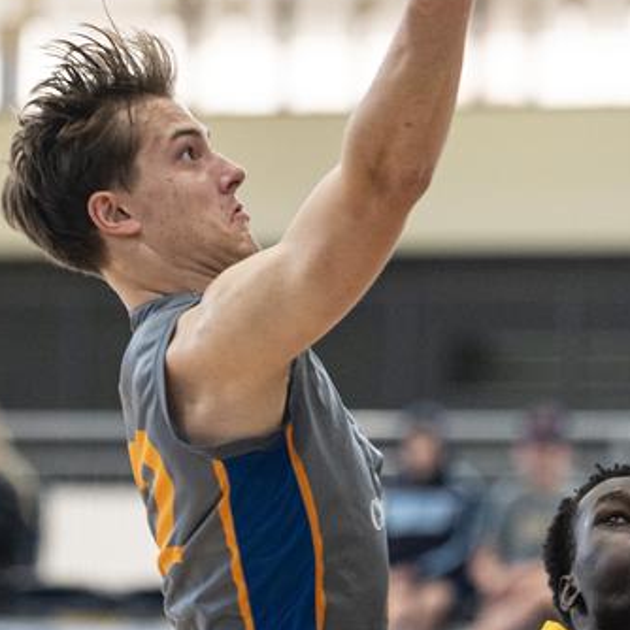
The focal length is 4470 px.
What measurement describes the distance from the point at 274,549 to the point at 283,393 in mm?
228

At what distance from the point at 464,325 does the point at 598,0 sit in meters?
2.50

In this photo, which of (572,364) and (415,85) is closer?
(415,85)

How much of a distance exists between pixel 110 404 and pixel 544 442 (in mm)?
11307

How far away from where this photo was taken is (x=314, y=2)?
3261 cm

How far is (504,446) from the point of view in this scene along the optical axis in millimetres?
28512

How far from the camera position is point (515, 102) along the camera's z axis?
3227 cm

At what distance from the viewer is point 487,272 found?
108ft

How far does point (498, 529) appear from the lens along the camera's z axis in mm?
21464

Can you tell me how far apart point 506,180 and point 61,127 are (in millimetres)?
26250

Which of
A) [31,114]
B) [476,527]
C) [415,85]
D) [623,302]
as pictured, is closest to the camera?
[415,85]

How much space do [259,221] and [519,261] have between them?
1976 mm

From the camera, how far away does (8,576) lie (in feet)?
76.1

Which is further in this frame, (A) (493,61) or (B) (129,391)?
(A) (493,61)

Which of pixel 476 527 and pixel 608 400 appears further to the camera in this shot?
pixel 608 400

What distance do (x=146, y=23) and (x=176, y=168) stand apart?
26.3m

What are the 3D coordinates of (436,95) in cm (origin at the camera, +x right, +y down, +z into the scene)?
(15, -28, 568)

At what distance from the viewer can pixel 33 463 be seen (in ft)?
97.0

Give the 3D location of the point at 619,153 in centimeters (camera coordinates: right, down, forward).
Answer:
(220, -116, 3222)

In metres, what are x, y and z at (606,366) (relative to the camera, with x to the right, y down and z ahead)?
(2.00, 0.36, 30.68)

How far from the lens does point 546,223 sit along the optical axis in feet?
108

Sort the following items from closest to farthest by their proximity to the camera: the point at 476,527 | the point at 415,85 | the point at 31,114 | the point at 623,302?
the point at 415,85, the point at 31,114, the point at 476,527, the point at 623,302

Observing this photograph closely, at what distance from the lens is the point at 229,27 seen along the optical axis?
32.9m
